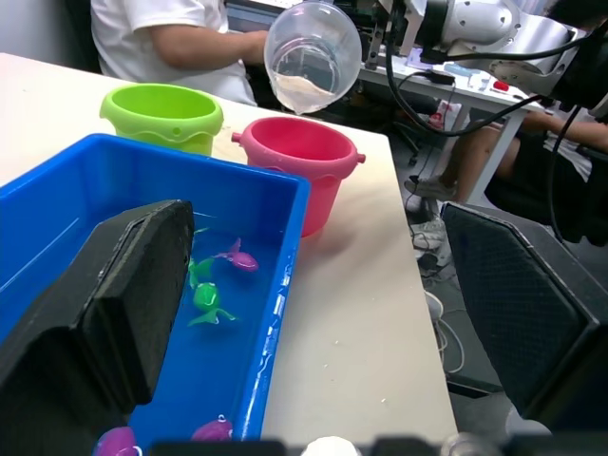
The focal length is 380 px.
From the look of it, the point at (142,17) is 79.1 cm from the camera.
The point at (257,279) lies at roughly 29.0 cm from the camera.
The point at (357,402) and the point at (237,324) sit about 9.1 cm from each other.
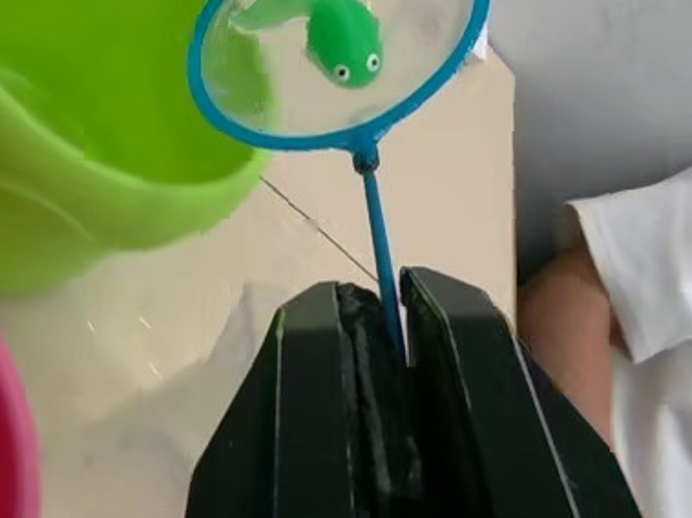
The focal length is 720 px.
From the look of it, the point at (92,400) is 24.2 cm from the camera.
The point at (152,212) lies at roughly 17.3 cm from the camera.
The point at (115,493) and the point at (92,400) sit about 3.2 cm from each other.
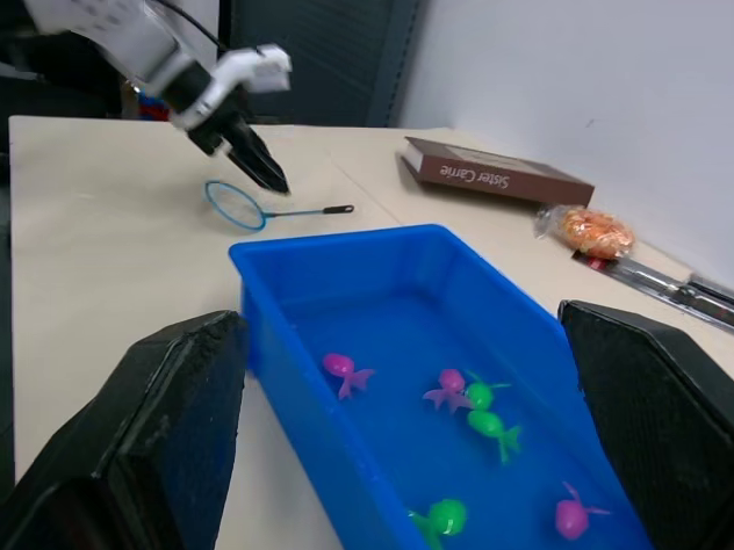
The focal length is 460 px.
From the look of it, the point at (203,442) is 7.2 cm from the camera.
The point at (200,134) lies at roughly 39.5 cm from the camera.
The point at (200,134) and the point at (203,442) sit about 37.6 cm from each other.
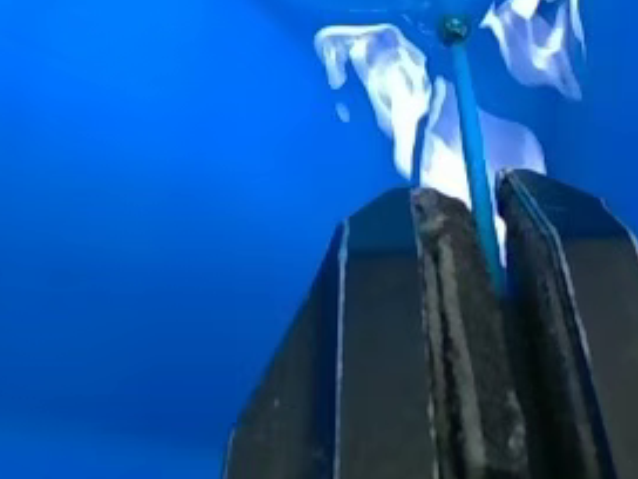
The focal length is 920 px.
From the look of it, the point at (31,1) is 15.2 cm from the camera.
The point at (343,421) lies at roughly 6.2 cm from the camera.
The point at (345,365) and the point at (343,421) sit about 0.5 cm from each other.
